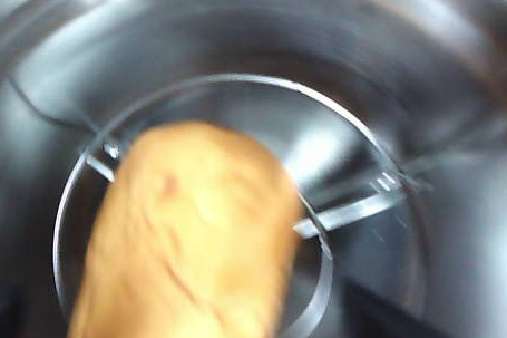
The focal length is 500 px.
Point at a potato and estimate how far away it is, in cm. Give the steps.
Position in the image: (191, 251)
Opposite edges: (84, 274), (275, 326)
Size in pixels = √((275 − 84)² + (326 − 274)²) = 198 px
True size ≈ 4.3 cm
Depth = focal length × true size ÷ size in pixels = 500 × 4.3 ÷ 198 = 10.9 cm
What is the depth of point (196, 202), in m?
0.104
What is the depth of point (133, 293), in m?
0.103
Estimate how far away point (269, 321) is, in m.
0.104
